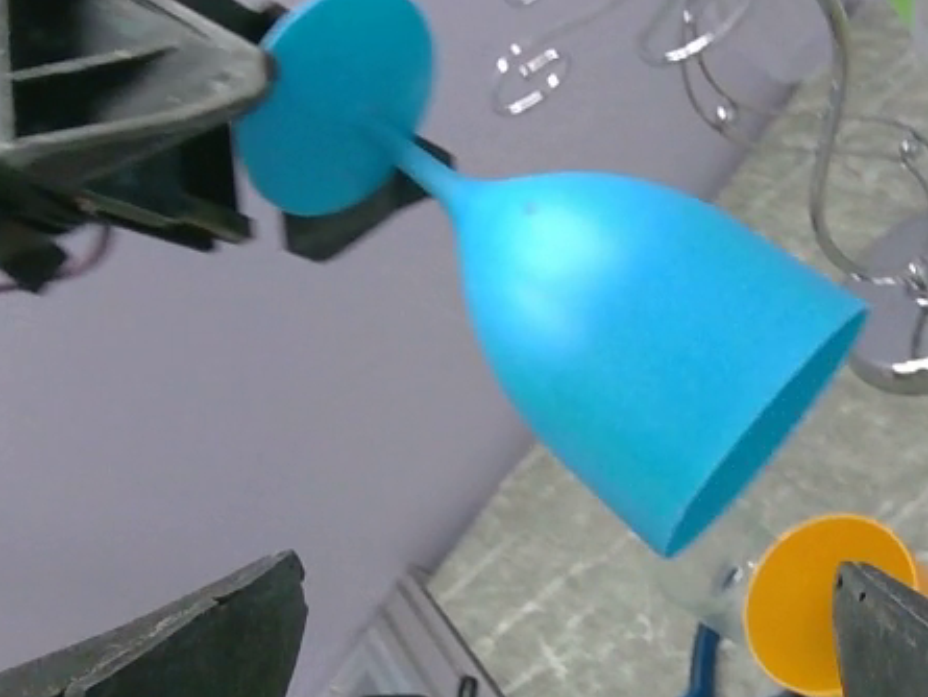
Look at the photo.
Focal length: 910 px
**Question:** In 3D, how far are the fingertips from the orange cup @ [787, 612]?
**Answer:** 306 mm

